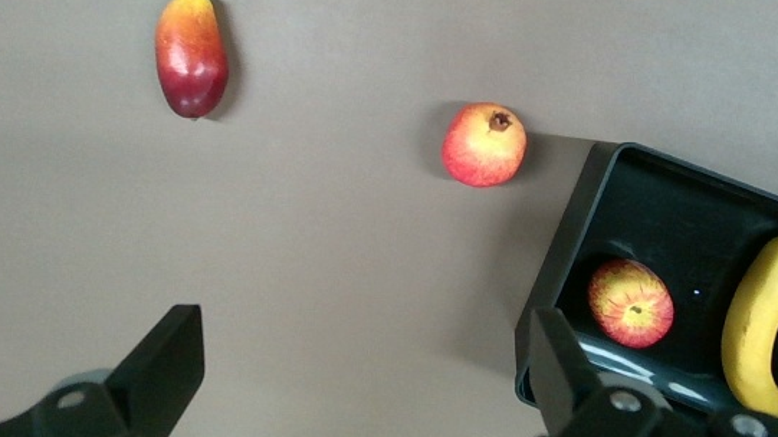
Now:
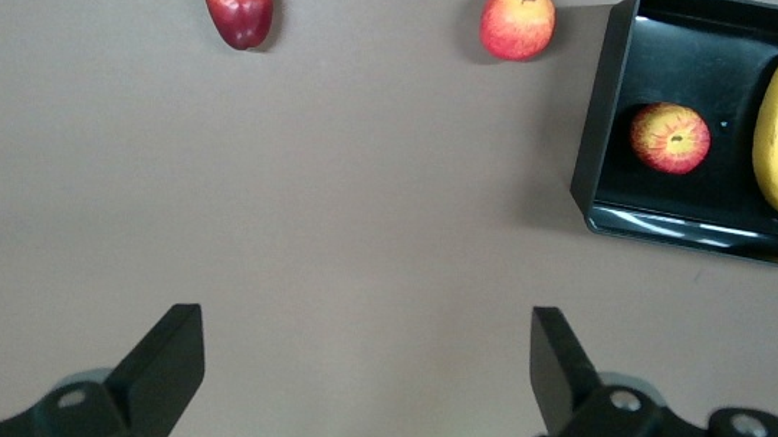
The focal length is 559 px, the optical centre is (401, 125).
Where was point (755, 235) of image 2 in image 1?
hidden
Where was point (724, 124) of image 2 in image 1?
[696, 293]
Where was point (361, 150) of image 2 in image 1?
[298, 243]
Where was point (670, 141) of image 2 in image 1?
[629, 311]
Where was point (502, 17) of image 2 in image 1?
[465, 143]
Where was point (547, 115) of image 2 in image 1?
[503, 245]
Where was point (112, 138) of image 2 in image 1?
[40, 178]
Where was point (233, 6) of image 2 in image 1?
[182, 72]
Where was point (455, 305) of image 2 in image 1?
[369, 427]
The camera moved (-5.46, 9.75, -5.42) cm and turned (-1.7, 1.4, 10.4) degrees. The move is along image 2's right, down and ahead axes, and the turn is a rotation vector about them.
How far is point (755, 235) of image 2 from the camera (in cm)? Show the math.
Same point in image 1: hidden, so can't triangulate
Depth by eye ≈ 63.4 cm
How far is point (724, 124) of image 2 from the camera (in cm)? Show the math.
Same point in image 1: (696, 293)
Lens distortion: small
Without the rotation = (696, 293) rotated by (1.7, -1.4, -10.4) degrees = (700, 220)
Shift in y = 220 - 124 = 96 px
Pixels from centre = 220 - 125 = 95 px
Depth = (focal length * move down - pixels from centre * move ahead) / shift = (559 * 9.75 - 95 * (-5.42)) / 96 = (5450.25 - (-514.9)) / 96 = 5965.15 / 96 = 62.1 cm
